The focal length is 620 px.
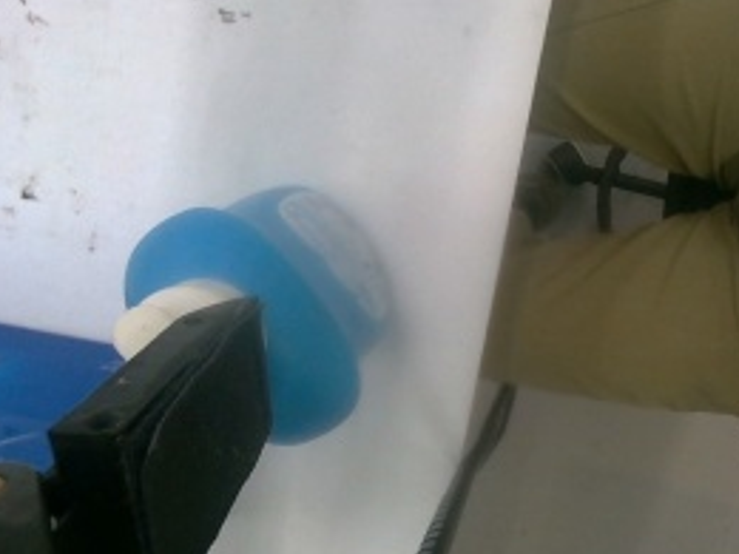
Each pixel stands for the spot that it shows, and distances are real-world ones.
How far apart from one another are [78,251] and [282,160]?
0.124 metres

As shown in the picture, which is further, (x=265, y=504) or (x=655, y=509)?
(x=655, y=509)

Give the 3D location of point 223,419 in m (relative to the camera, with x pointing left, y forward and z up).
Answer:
(0.020, 0.089, -0.020)

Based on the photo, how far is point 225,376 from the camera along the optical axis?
0.091 m

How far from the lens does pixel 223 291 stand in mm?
168

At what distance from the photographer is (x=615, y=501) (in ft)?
3.229

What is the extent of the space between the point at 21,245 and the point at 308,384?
25.1cm

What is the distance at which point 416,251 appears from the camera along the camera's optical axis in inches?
13.51

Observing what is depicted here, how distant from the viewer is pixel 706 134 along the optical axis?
45.7 cm

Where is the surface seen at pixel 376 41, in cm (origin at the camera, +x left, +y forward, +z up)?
(-0.5, 32.6, 12.3)

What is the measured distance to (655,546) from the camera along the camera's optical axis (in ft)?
3.254

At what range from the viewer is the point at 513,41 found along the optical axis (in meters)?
0.319

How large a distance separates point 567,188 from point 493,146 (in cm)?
55.9

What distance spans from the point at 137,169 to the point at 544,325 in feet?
1.032

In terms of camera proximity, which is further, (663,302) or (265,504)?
(663,302)

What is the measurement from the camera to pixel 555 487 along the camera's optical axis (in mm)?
988
